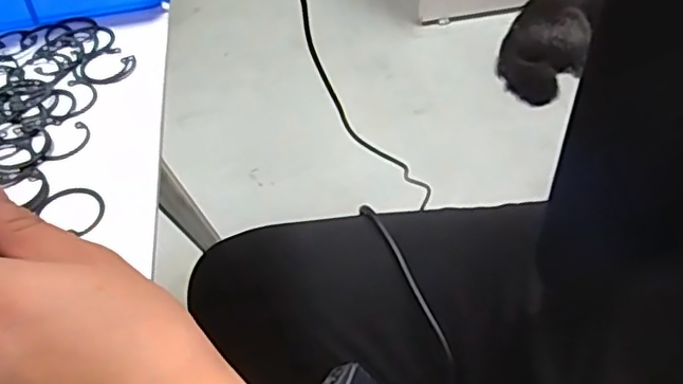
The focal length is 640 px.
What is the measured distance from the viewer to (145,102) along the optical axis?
0.38m

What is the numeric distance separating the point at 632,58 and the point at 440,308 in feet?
0.81

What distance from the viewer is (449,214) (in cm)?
56.8

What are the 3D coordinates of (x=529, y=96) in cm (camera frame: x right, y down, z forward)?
(41.3, -20.9, 150.0)

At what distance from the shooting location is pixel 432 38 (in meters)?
1.67

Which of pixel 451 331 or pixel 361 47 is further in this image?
pixel 361 47

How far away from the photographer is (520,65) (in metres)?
1.52

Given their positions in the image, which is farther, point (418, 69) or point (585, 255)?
point (418, 69)

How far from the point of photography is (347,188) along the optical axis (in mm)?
1330

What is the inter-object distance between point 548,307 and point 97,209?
241 mm

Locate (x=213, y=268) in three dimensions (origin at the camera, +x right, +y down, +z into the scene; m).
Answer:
(-0.118, 0.069, 0.573)

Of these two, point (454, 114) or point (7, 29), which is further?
point (454, 114)

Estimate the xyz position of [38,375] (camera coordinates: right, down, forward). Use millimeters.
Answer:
(-93, 56, 187)

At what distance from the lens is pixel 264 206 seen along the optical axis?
1315 millimetres

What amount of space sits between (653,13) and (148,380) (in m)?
0.22

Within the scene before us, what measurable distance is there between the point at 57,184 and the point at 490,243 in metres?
0.32

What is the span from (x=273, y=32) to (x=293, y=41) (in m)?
0.07

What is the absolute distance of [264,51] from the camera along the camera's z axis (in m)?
1.61

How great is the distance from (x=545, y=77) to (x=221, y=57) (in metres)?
0.76

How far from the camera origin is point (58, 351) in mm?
190

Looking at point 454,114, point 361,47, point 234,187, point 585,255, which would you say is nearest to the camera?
point 585,255

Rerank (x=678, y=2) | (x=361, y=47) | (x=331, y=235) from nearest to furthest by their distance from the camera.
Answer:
(x=678, y=2), (x=331, y=235), (x=361, y=47)

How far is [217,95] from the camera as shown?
153.3cm
